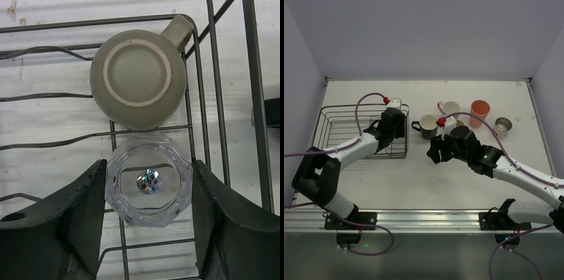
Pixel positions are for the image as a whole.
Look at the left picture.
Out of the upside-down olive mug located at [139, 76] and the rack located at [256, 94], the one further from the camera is the upside-down olive mug.
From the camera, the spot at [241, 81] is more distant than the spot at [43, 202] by twelve centimetres.
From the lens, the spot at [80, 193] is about twelve centimetres away.
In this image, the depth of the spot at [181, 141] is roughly twenty-three centimetres.
